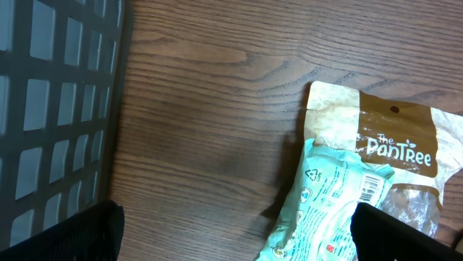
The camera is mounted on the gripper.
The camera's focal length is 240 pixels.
Between the teal packet and the PanTree pouch at (402, 134), the closer to the fingers is the teal packet.
